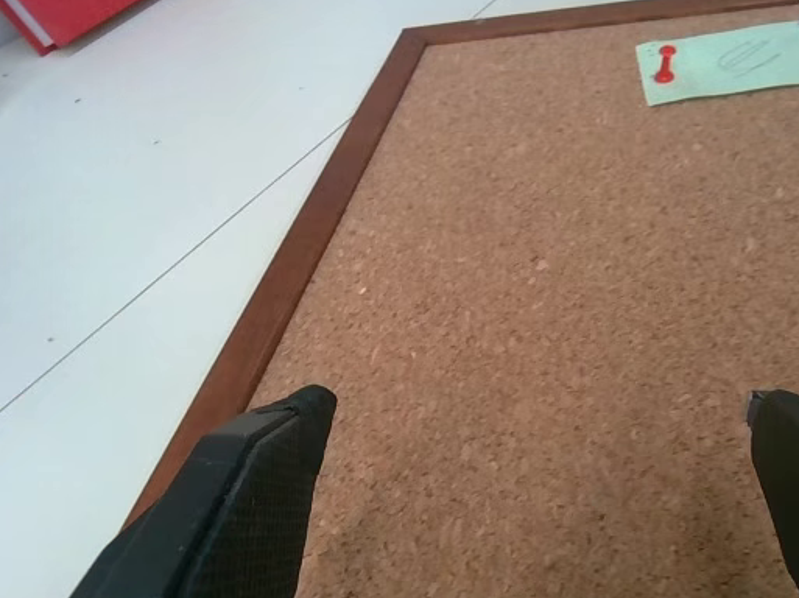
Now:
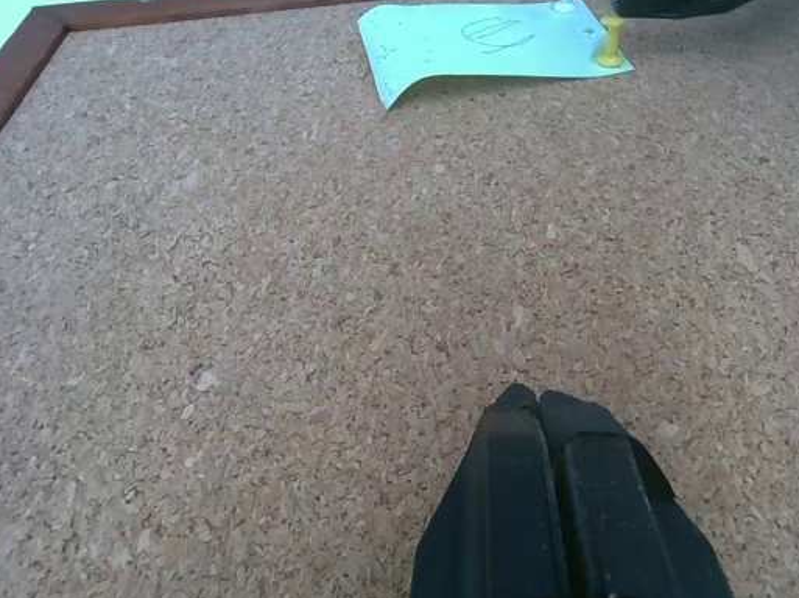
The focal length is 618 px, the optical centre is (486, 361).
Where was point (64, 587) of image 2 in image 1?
[470, 359]
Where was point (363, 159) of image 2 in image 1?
[641, 138]
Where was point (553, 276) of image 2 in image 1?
[778, 221]
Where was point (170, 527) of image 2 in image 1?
[526, 337]
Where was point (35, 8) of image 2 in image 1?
[404, 29]
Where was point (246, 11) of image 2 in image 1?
[551, 30]
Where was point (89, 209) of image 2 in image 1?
[456, 163]
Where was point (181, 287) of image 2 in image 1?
[521, 212]
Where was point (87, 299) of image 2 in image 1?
[463, 215]
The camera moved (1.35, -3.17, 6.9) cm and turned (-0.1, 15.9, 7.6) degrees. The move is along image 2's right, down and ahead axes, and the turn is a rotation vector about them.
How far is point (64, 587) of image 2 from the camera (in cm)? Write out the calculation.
Match in image 1: (470, 359)
Lens distortion: small
Corrected for the turn = (470, 359) rotated by (0.1, -15.9, -7.6) degrees = (293, 372)
Shift in x = 293 − 64 = 229 px
Pixels from centre = 293 − 486 = -193 px
Depth = (focal length × move right − pixels from centre × move ahead) ÷ shift = (618 × 1.35 − (-193) × 6.9) ÷ 229 = (834.3 − (-1331.7)) ÷ 229 = 2166 ÷ 229 = 9.5 cm
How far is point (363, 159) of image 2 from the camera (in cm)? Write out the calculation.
Match in image 1: (641, 138)
Lens distortion: small
Corrected for the turn = (641, 138) rotated by (0.1, -15.9, -7.6) degrees = (437, 135)
Shift in x = 437 − 363 = 74 px
Pixels from centre = 437 − 486 = -49 px
Depth = (focal length × move right − pixels from centre × move ahead) ÷ shift = (618 × 1.35 − (-49) × 6.9) ÷ 74 = (834.3 − (-338.1)) ÷ 74 = 1172.4 ÷ 74 = 15.8 cm
